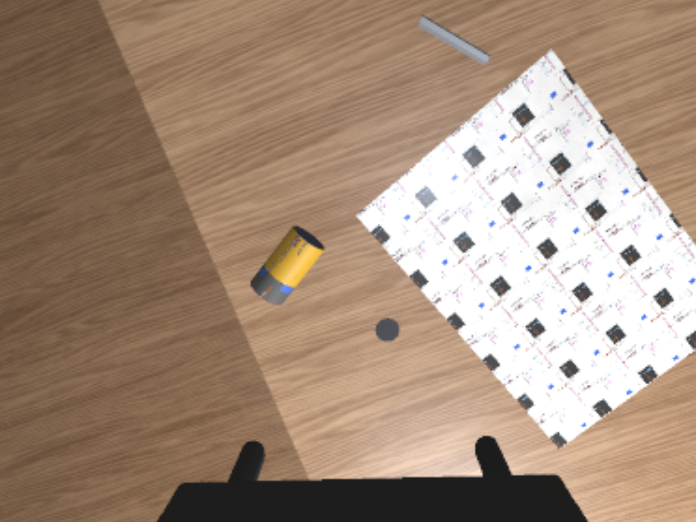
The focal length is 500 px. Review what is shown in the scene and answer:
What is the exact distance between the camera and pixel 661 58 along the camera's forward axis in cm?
38.5

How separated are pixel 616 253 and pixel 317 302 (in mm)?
268

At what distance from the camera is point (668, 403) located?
1.493 feet

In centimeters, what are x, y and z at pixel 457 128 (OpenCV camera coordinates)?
(9.2, -11.1, 40.7)

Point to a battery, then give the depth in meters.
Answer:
[287,266], 0.408 meters

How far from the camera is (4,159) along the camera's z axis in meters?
1.176

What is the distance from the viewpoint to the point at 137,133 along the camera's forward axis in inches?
45.12

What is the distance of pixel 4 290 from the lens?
1252mm

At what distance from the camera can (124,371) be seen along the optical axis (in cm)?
128.8

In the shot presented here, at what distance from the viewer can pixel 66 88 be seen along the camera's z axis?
113.1 centimetres

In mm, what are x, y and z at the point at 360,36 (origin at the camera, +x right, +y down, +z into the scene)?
(10, -181, 394)

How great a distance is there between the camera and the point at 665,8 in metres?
0.376

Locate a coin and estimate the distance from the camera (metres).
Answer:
(388, 330), 0.450 metres
